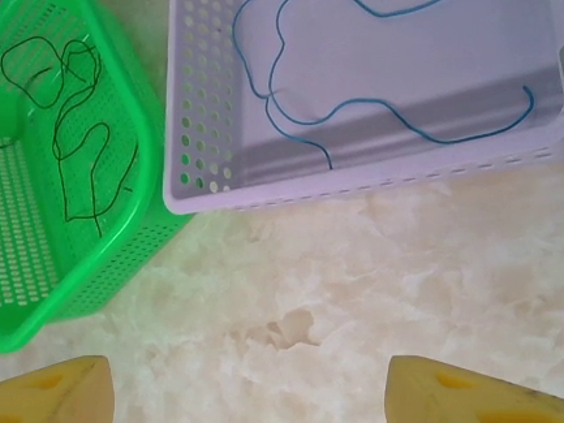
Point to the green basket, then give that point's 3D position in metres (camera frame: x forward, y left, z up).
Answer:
[26,286], at (0.498, 0.256, -0.076)

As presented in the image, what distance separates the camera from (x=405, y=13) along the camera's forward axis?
0.37 meters

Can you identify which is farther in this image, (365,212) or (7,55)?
(7,55)

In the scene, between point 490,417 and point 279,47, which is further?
point 279,47

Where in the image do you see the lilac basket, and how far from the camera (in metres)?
(209, 40), 0.417 metres

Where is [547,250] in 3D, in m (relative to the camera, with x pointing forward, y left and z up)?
(0.296, -0.148, -0.021)

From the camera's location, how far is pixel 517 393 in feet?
0.26

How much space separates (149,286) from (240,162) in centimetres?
14.7

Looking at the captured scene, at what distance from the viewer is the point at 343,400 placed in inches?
13.63

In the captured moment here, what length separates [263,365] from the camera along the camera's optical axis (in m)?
0.38

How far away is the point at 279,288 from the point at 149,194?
0.393 feet

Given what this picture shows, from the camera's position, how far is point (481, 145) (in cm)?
24.3

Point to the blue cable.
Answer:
[403, 12]

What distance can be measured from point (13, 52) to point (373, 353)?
0.53 meters

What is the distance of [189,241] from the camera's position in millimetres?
449

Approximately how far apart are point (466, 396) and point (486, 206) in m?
0.26

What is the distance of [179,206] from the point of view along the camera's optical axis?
0.35 m

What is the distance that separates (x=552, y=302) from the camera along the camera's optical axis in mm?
290

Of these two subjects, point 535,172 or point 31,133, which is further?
point 31,133

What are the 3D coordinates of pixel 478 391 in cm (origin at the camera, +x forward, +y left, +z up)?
(7.9, -2.9, -2.6)
